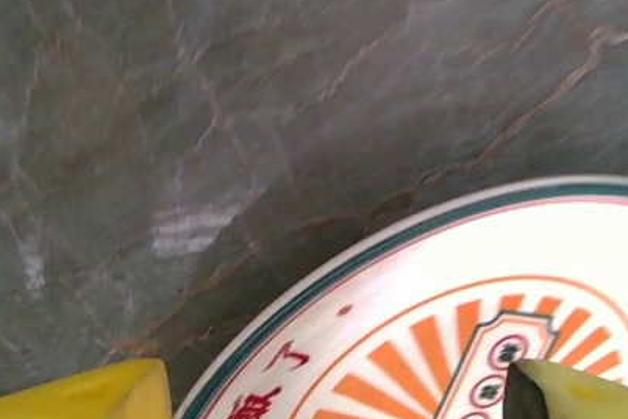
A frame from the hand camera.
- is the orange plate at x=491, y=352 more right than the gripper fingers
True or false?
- true
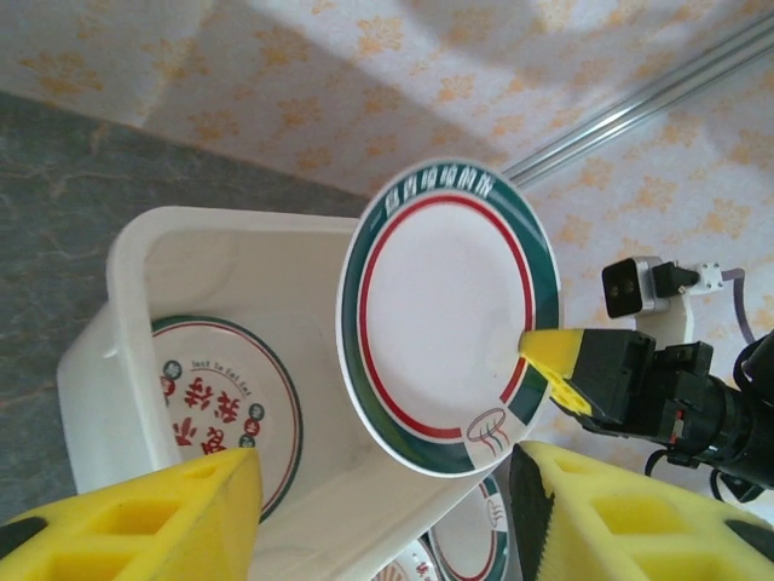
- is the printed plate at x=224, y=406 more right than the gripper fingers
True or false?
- false
